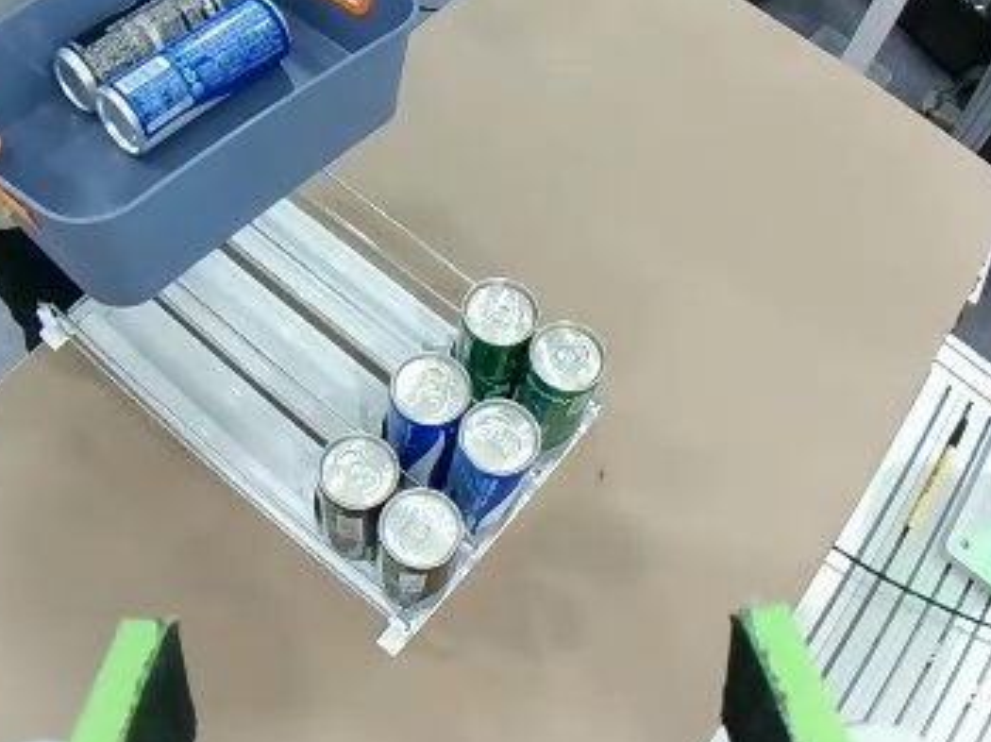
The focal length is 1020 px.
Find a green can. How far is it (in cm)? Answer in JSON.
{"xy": [564, 363], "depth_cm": 66.4}
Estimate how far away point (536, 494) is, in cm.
76.9
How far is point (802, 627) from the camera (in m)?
0.870
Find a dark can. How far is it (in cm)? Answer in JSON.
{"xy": [188, 1], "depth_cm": 65.4}
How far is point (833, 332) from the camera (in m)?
0.874
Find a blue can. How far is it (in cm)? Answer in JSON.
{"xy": [225, 52], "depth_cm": 63.6}
